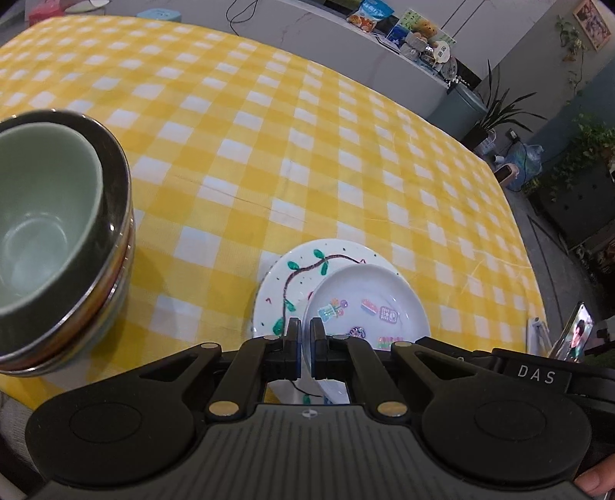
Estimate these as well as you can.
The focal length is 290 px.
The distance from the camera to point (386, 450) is 5 cm.
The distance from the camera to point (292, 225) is 24 cm.
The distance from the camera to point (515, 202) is 181 cm.
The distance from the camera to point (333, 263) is 22 cm.
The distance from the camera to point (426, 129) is 49 cm.
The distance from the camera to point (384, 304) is 19 cm.
